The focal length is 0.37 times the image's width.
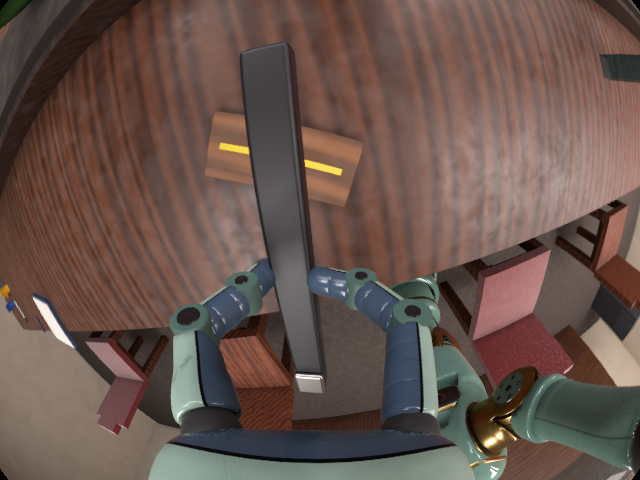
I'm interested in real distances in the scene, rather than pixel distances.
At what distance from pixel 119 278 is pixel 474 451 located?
0.773 meters

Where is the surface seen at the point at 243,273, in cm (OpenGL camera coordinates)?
(-2.7, -1.2, -7.9)

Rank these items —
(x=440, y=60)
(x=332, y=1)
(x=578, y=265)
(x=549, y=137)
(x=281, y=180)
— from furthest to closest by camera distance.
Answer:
(x=578, y=265), (x=549, y=137), (x=440, y=60), (x=332, y=1), (x=281, y=180)

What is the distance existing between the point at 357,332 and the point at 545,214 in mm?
1400

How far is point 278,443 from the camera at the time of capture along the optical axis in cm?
2.5

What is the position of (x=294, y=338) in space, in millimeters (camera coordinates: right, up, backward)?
(-12, -44, -100)

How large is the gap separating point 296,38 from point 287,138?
31.6 centimetres

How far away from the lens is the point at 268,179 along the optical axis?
70 mm

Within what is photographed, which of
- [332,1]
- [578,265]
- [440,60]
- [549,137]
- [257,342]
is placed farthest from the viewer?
[578,265]

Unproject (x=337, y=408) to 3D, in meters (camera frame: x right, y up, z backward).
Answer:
(0.189, -1.820, -2.111)

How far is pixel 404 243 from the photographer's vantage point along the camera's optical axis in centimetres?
38.9

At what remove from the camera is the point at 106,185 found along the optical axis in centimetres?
32.9

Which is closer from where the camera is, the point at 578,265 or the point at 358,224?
the point at 358,224

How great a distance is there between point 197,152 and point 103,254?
374 mm

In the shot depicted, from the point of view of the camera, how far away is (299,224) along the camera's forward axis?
7.5cm

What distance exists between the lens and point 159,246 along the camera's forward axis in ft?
1.273

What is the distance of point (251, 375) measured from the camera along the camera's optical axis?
1031 mm

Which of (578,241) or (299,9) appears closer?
(299,9)

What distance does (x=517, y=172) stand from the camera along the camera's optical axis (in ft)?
1.072

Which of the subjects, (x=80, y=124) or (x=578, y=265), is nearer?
(x=80, y=124)

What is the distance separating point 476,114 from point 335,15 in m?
0.267

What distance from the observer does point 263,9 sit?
0.730ft

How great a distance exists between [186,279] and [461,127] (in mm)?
569
